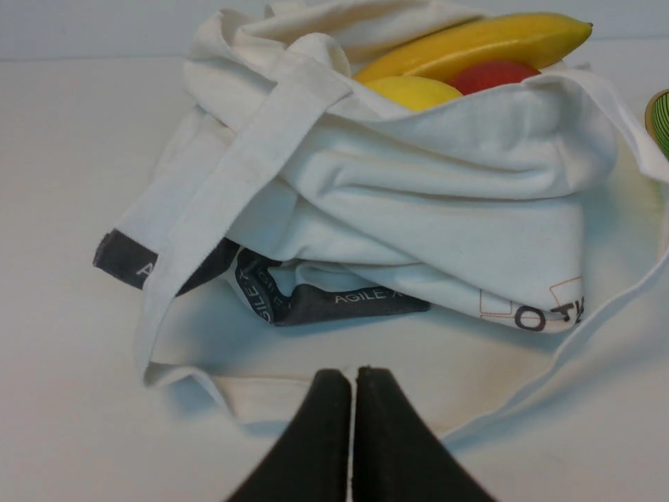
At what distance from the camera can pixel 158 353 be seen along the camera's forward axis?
302 mm

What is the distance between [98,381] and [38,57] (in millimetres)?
377

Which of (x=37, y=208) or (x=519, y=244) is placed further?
(x=37, y=208)

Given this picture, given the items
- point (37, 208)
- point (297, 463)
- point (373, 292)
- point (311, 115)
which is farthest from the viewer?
point (37, 208)

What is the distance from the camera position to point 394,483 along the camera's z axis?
0.252ft

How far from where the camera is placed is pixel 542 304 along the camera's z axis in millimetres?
275

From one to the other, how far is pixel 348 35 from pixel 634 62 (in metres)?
0.348

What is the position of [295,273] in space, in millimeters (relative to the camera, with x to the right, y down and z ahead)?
(-19, 11, 304)

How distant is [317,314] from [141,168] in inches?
7.60

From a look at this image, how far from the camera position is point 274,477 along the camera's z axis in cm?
7.8

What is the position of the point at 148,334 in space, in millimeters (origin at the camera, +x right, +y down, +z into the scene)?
(-70, 31, 236)

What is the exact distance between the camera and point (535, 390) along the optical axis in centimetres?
27.9

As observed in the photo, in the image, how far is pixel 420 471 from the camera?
0.080 m

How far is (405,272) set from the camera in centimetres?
29.3

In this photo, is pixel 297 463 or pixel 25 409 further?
pixel 25 409

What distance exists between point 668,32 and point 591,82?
16.82 inches

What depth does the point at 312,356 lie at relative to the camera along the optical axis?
0.986ft

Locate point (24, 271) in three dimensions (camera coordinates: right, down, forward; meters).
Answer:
(-0.170, 0.011, 0.347)

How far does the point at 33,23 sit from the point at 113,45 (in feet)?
0.210

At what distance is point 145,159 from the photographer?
17.09 inches

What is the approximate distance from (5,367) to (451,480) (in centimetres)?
27.7

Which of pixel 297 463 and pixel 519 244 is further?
pixel 519 244

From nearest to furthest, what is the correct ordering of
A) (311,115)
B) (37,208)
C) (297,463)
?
(297,463) < (311,115) < (37,208)
